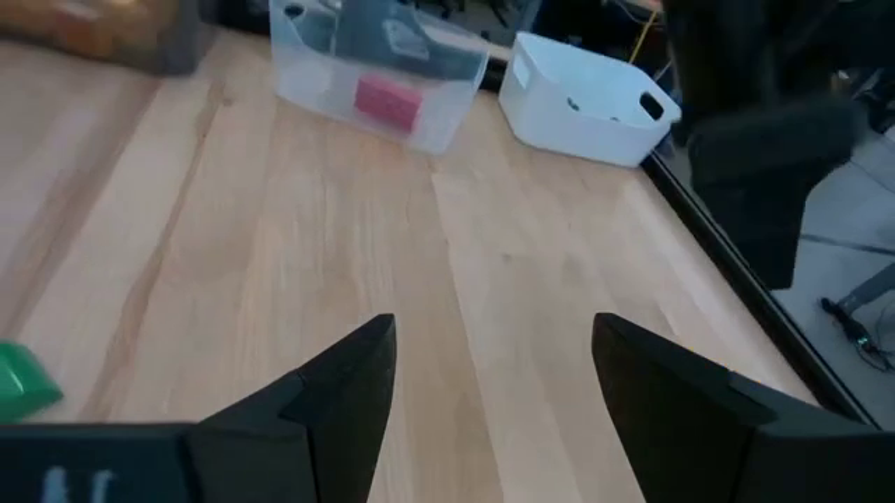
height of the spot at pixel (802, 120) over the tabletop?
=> ~185 millimetres.
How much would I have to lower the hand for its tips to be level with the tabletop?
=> ~136 millimetres.
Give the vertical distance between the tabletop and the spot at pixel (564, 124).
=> ~38 millimetres.
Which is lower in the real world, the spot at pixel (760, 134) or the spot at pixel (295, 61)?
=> The spot at pixel (295, 61).
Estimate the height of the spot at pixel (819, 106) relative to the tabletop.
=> ~191 millimetres.
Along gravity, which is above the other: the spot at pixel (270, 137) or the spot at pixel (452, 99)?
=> The spot at pixel (452, 99).
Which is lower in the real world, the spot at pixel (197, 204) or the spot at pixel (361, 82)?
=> The spot at pixel (197, 204).
